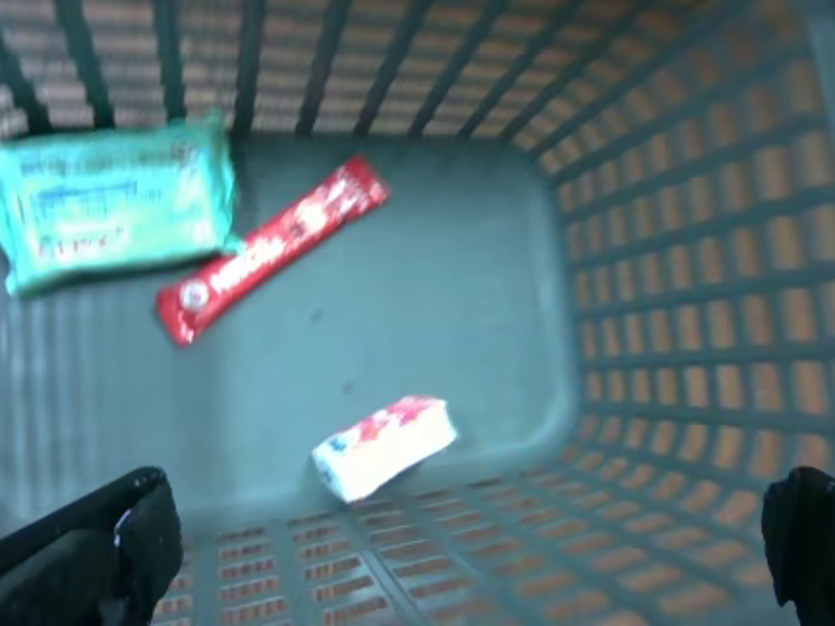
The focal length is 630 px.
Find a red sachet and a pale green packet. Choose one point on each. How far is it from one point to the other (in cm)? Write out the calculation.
Red sachet: pixel (194, 300), depth ≈ 35.1 cm
Pale green packet: pixel (107, 199), depth ≈ 32.4 cm
Difference across the image ≈ 6.2 cm
Depth difference = 35.1 - 32.4 = 2.7 cm
Straight-line distance = √(difference across the image² + depth difference²) = √(6.2² + 2.7²) = 6.8 cm
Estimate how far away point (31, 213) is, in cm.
30.9
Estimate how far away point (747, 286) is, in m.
0.32
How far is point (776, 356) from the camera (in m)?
0.31
